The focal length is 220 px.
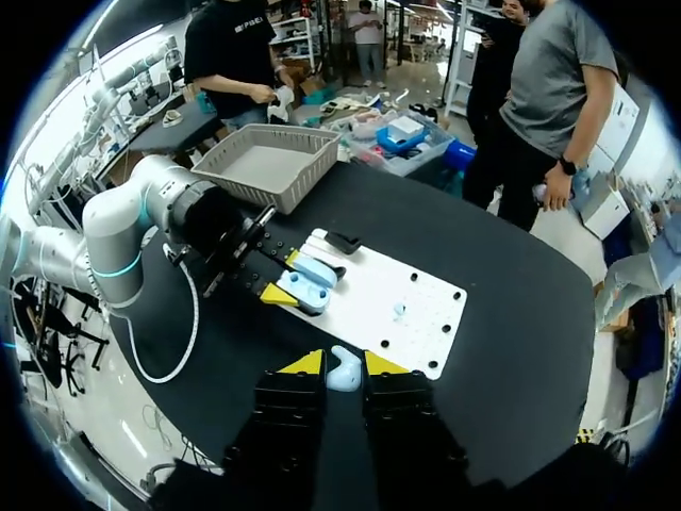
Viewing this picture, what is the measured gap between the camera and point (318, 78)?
2.212m

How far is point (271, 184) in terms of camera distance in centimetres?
50.4

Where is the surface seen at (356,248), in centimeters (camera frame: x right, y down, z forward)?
(1.9, -3.0, 36.2)

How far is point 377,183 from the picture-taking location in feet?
1.597

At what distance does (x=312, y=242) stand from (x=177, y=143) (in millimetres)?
1063

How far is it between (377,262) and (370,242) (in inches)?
1.93

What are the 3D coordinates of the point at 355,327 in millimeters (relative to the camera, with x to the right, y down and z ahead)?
(16, 90, 329)

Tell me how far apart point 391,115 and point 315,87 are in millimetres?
2345

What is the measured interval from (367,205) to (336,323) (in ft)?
0.824

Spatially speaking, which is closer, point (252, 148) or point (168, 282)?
point (168, 282)

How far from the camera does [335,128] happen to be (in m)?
0.895

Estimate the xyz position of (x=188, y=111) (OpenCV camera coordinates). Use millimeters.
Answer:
(-1199, -1197, 1086)

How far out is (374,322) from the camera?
1.086ft

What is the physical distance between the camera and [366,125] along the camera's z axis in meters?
0.821

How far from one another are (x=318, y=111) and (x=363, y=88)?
1163 mm

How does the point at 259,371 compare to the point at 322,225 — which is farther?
the point at 322,225

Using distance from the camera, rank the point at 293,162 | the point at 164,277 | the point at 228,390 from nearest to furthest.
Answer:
the point at 228,390, the point at 164,277, the point at 293,162

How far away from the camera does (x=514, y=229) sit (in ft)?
1.365

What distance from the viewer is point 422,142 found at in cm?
71.7

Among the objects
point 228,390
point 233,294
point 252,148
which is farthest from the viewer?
point 252,148

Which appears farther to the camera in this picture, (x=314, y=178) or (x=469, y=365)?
(x=314, y=178)

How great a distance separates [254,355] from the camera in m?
0.317

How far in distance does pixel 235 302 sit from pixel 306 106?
2.982m
